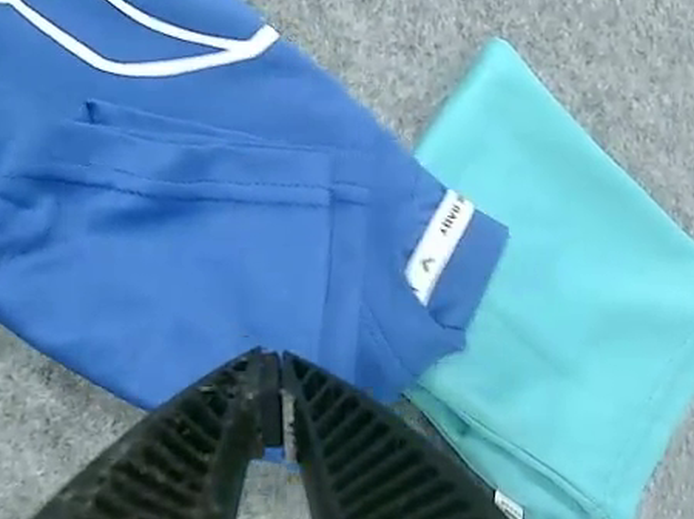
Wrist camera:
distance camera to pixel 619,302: 30.5 centimetres
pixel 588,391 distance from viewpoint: 29.5 centimetres
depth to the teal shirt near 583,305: 30.1 centimetres
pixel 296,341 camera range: 22.1 centimetres
